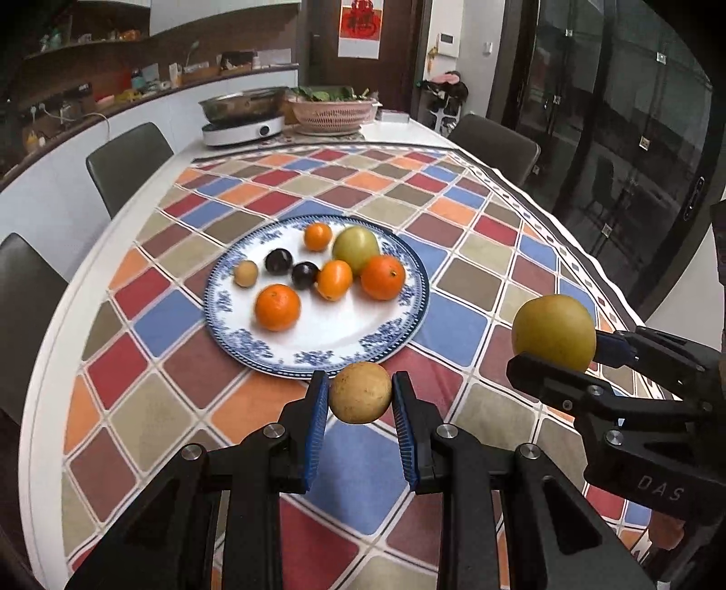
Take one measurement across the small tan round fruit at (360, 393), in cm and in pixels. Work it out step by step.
Actual size ≈ 2.7 cm
Opposite edges: (360, 361), (360, 424)
Size in the image = 424 - 361 = 63 px
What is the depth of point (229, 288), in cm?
25.0
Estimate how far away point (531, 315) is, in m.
0.121
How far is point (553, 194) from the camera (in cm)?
122.3
